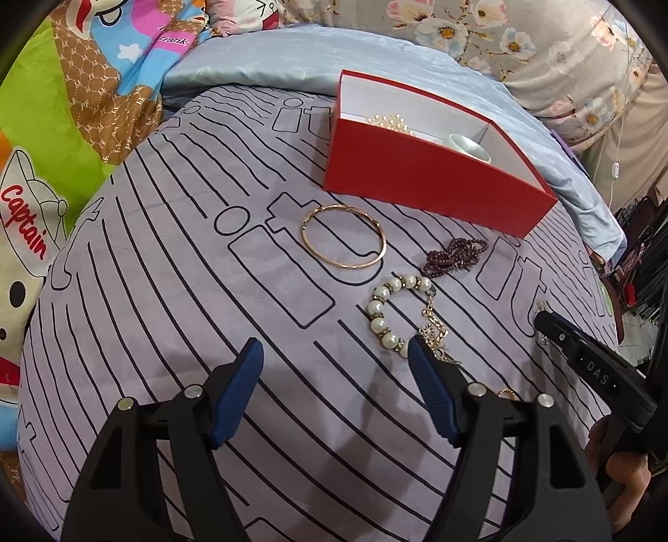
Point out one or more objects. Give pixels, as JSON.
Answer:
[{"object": "dark bead strand", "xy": [453, 255]}, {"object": "gold bangle", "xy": [343, 236]}, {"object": "pearl bracelet", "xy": [397, 311]}]

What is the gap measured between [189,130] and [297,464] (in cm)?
32.7

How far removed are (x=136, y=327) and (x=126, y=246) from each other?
0.215 ft

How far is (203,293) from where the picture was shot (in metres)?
0.140

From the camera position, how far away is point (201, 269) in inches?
5.81

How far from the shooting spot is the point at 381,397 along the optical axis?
130 mm

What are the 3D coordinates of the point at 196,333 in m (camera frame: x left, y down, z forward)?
(0.078, 0.035, 0.128)

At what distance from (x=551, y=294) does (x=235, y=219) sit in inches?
12.06

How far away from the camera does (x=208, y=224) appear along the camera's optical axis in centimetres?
16.5

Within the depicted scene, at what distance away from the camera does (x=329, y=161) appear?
0.590 ft

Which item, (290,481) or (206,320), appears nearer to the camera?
(290,481)

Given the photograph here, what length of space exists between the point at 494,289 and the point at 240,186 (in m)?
0.227

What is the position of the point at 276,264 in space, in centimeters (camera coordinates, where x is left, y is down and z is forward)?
(3.7, -0.5, 16.1)

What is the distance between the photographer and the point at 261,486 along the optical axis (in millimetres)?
92

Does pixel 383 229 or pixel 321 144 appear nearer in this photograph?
pixel 383 229

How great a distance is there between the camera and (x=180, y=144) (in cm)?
21.0

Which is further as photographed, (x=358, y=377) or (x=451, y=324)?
(x=451, y=324)

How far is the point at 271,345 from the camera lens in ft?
0.442
